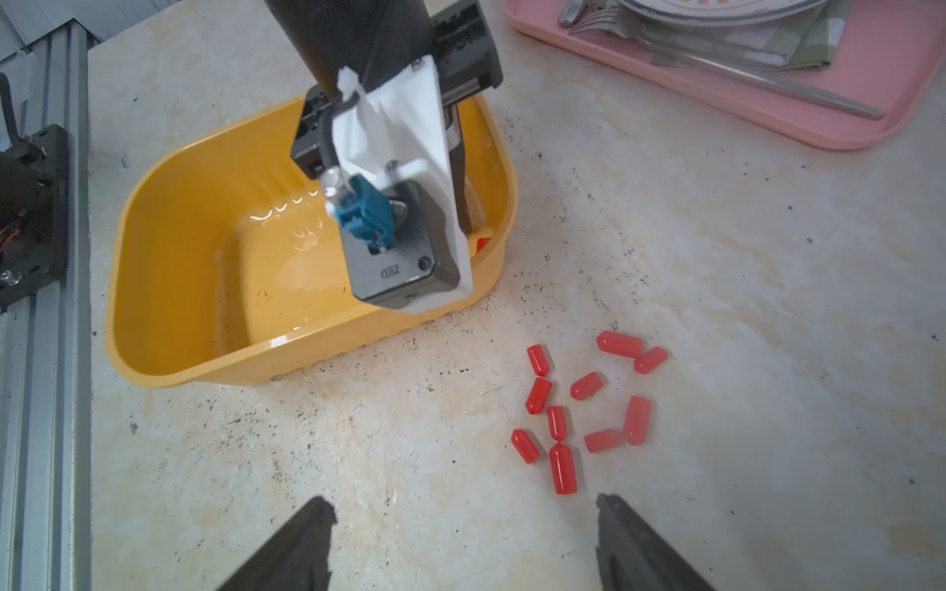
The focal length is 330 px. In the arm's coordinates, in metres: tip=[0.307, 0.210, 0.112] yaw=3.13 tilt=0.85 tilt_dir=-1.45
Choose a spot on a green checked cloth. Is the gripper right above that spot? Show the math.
Green checked cloth: pixel (793, 42)
Where the gripper would land: (496, 475)
Offset right in the picture ≈ 0.211 m
Offset up in the picture ≈ 0.256 m
Picture right, in the arm's axes = (cos(yaw), sin(yaw)) = (cos(3.13), sin(3.13)) = (-1.000, 0.012)
Picture up, in the arm's axes = (-sin(yaw), cos(yaw)) = (-0.012, -1.000)
Move = offset right × picture right + offset up × picture up = 0.211 × (-1.000, 0.012) + 0.256 × (-0.012, -1.000) = (-0.214, -0.253) m
Target = tip + move = (0.307, 0.210) + (-0.214, -0.253) = (0.093, -0.043) m
Length of the move = √((-0.214)² + (-0.253)²) = 0.331 m
Lined up (within 0.02 m)? 0.331 ≥ 0.02, so no
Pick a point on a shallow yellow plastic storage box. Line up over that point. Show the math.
Shallow yellow plastic storage box: pixel (234, 304)
Where the gripper would land: (496, 475)
Offset right in the picture ≈ -0.199 m
Offset up in the picture ≈ 0.110 m
Picture right, in the arm's axes = (cos(yaw), sin(yaw)) = (cos(3.13), sin(3.13)) = (-1.000, 0.012)
Picture up, in the arm's axes = (-sin(yaw), cos(yaw)) = (-0.012, -1.000)
Move = offset right × picture right + offset up × picture up = -0.199 × (-1.000, 0.012) + 0.110 × (-0.012, -1.000) = (0.198, -0.112) m
Target = tip + move = (0.307, 0.210) + (0.198, -0.112) = (0.505, 0.098) m
Length of the move = √(0.198² + (-0.112)²) = 0.227 m
Lined up to begin with (within 0.02 m)? 0.227 ≥ 0.02, so no
